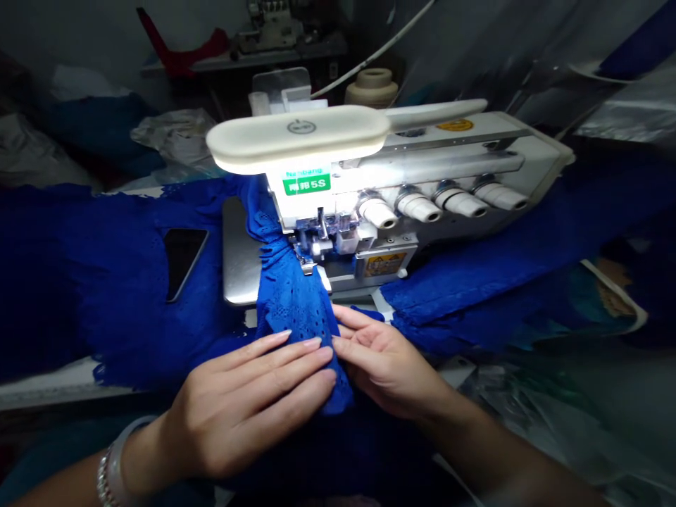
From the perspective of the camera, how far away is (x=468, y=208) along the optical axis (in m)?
0.178

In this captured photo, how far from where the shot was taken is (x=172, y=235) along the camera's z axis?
0.358 m

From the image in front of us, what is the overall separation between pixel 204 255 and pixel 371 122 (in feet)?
1.099

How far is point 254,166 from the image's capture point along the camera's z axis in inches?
3.37

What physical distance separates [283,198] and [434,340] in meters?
0.273

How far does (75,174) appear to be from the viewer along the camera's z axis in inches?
45.81

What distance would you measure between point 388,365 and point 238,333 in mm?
201

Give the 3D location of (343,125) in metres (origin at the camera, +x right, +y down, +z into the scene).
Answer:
(0.002, -0.072, 0.096)

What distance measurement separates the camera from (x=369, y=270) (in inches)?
11.02

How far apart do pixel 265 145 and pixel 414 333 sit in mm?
303

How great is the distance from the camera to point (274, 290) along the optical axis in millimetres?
214

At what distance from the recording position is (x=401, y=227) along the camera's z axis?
24.5 centimetres

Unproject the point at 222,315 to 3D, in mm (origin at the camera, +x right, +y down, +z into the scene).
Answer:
(-160, 115, 283)

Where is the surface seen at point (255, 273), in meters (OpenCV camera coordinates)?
(-0.091, 0.029, 0.229)

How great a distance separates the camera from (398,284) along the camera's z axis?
305mm

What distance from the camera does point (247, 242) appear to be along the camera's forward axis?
0.256 metres

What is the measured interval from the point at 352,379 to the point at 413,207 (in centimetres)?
20.3

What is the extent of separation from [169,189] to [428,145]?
0.539 meters
